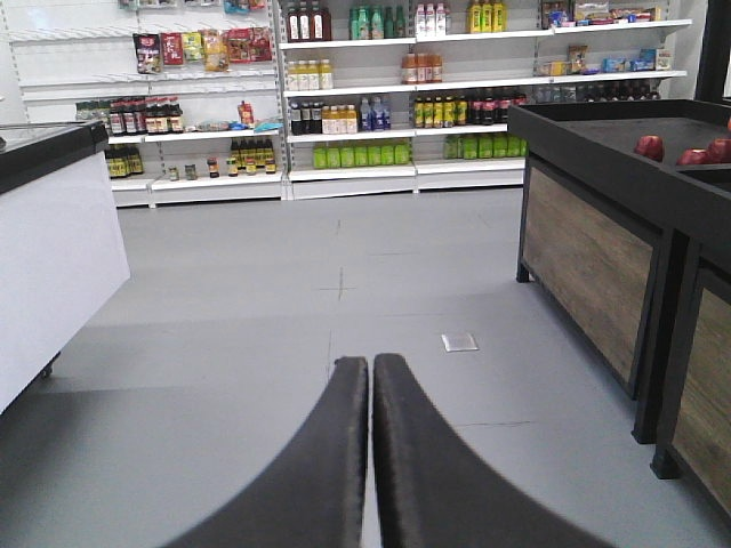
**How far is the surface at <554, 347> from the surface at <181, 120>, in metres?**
3.035 metres

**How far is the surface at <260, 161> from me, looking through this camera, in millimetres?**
4096 millimetres

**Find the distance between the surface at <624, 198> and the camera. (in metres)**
1.355 metres

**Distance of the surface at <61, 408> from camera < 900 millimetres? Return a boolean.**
False

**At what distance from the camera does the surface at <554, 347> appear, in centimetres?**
197.9 centimetres

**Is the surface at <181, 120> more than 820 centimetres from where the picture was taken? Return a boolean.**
False

